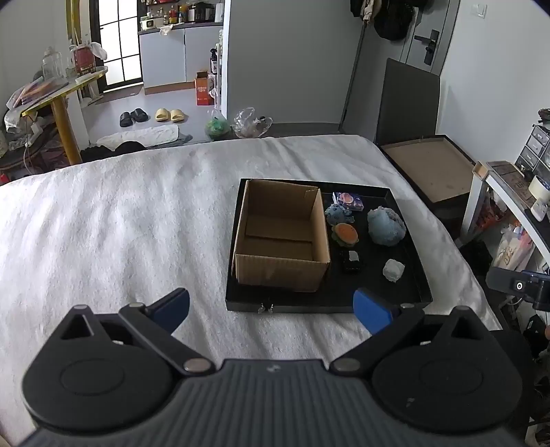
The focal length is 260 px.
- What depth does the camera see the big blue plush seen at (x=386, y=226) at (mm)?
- 505 millimetres.
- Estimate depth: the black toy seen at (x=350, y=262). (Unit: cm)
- 48.0 centimetres.
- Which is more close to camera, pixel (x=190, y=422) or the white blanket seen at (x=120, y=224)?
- Pixel (x=190, y=422).
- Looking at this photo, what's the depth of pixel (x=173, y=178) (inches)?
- 25.6 inches.
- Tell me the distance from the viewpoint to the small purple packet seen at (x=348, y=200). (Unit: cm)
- 59.7 centimetres.
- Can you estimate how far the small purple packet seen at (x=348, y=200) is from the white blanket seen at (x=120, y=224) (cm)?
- 54.8 centimetres.
